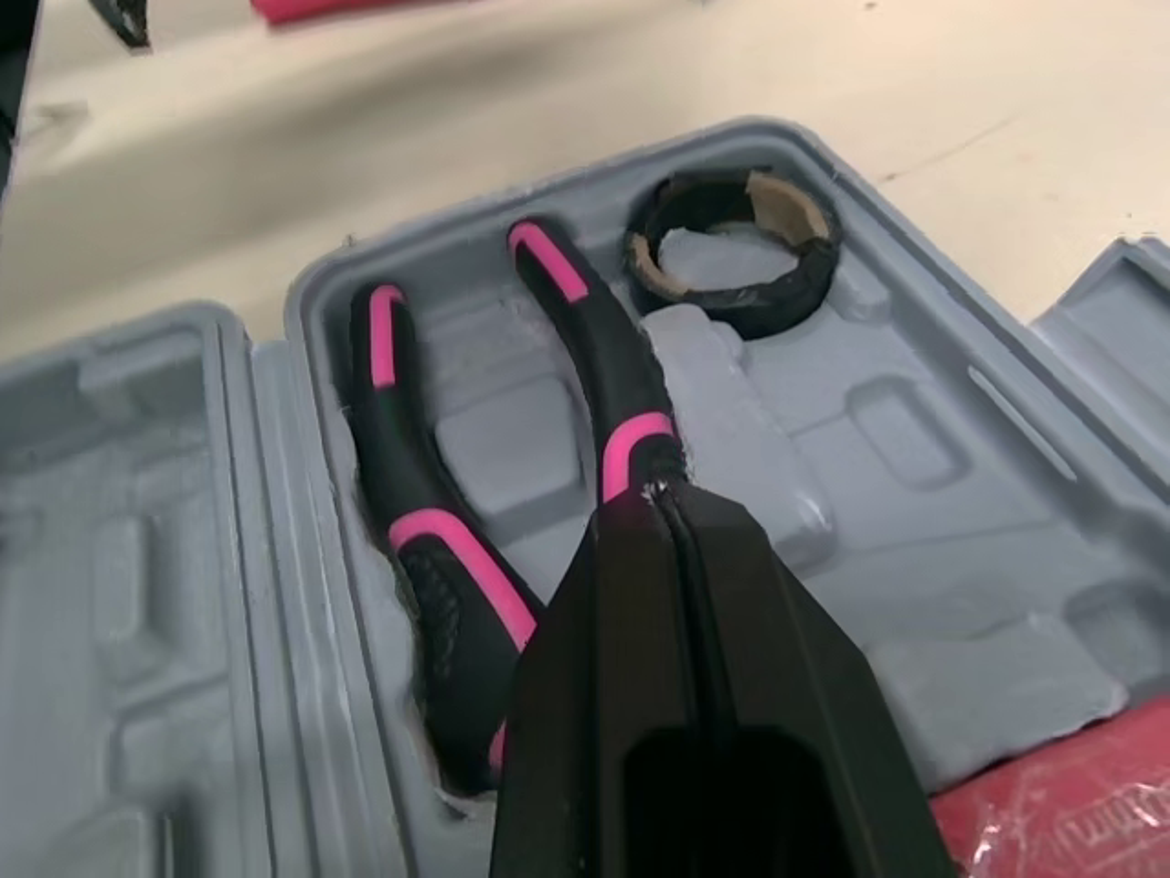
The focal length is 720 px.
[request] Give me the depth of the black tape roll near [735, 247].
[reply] It's 14.7 centimeters away.
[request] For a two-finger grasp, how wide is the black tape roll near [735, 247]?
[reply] I'd estimate 4.2 centimeters.
